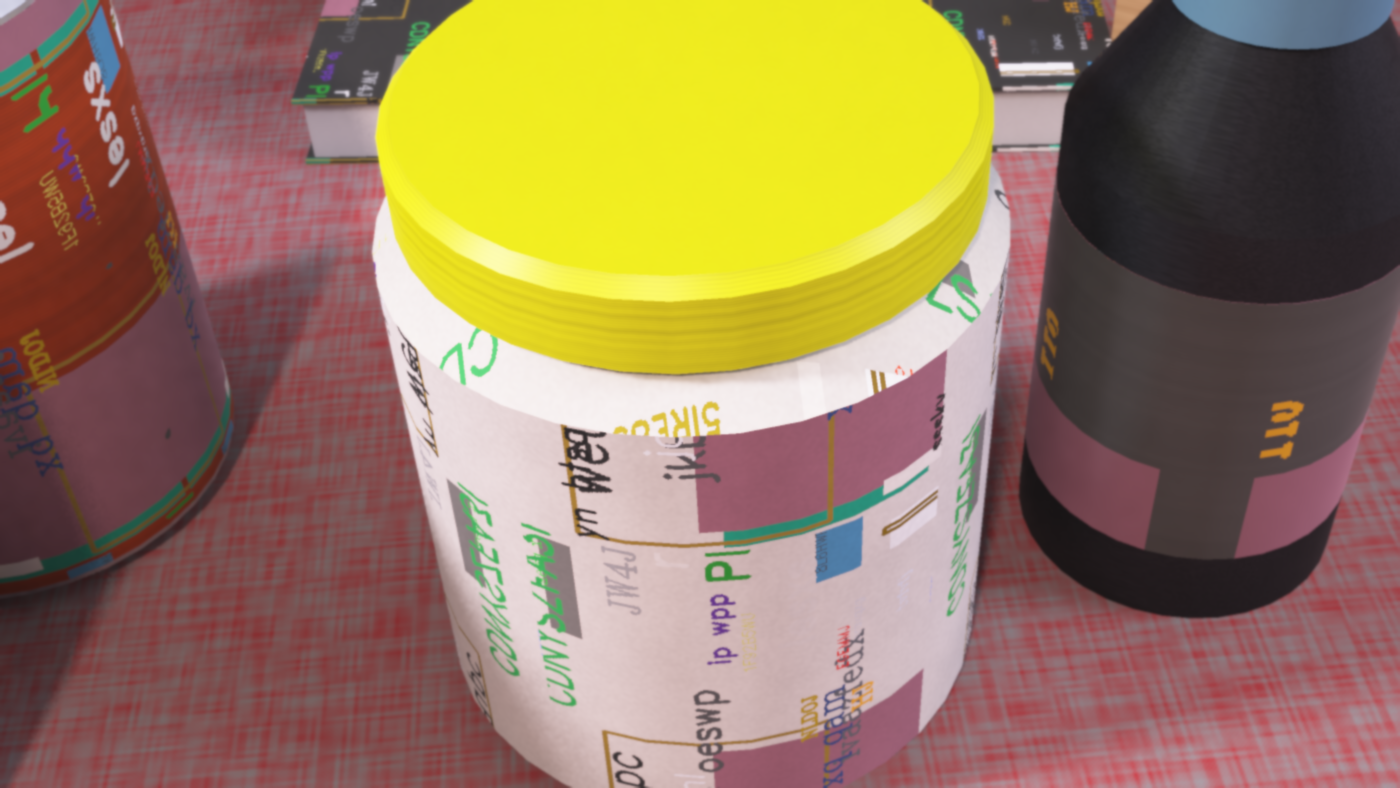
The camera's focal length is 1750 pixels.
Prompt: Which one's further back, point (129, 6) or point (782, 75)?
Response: point (129, 6)

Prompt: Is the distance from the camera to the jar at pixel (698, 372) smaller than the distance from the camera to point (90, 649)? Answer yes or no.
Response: yes

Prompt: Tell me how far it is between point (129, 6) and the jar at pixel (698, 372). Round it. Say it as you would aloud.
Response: thirty centimetres

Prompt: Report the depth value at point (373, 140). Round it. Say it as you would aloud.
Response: thirty-nine centimetres

